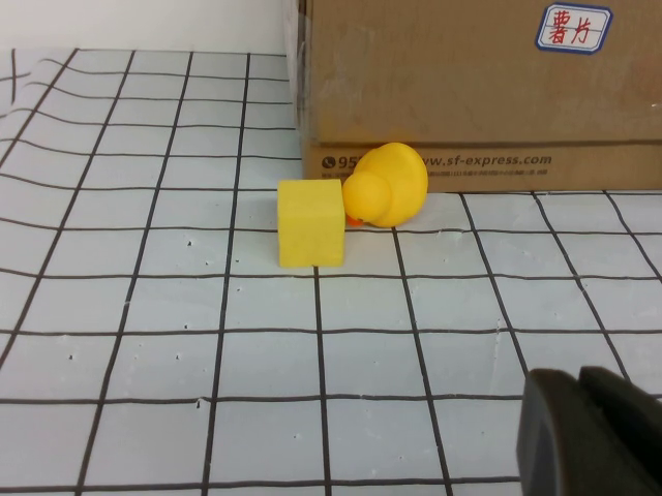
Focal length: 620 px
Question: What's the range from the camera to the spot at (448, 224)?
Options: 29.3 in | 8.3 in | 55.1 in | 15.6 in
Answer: 15.6 in

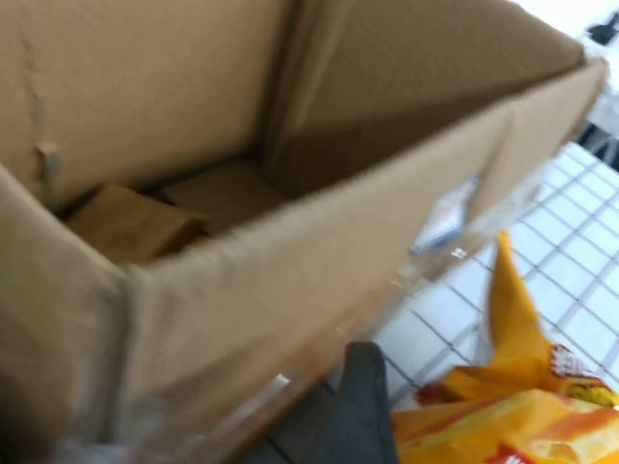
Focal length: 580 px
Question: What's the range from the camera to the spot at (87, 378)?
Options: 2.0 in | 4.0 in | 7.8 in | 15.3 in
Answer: 4.0 in

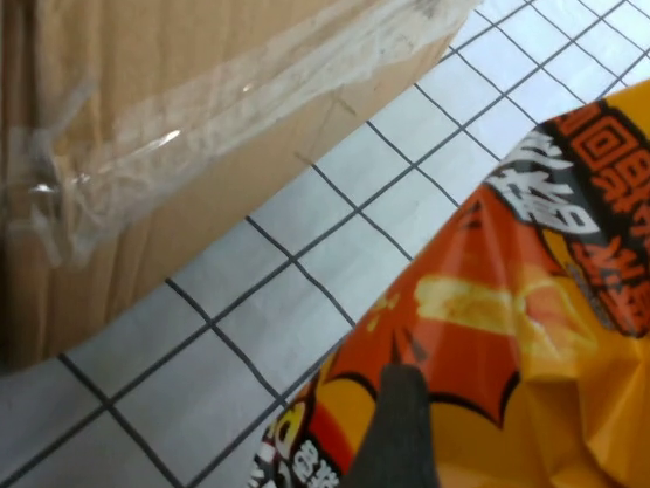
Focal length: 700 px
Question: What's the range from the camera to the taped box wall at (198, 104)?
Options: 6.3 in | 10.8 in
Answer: 6.3 in

